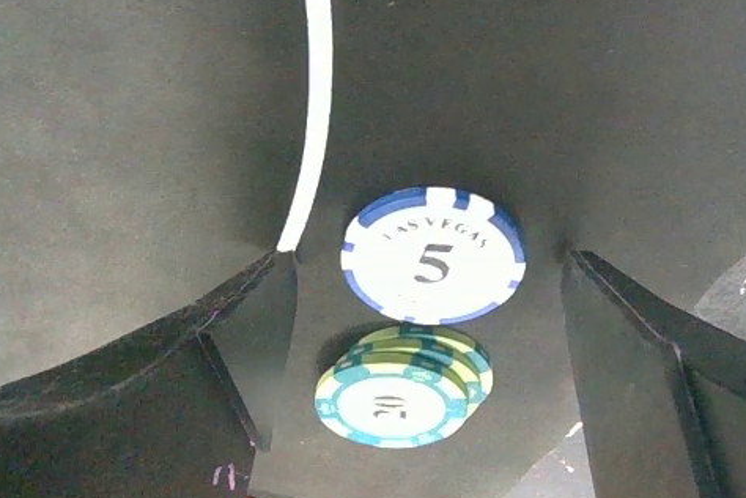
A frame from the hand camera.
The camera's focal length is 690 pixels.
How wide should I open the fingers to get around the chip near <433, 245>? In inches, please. 1.6
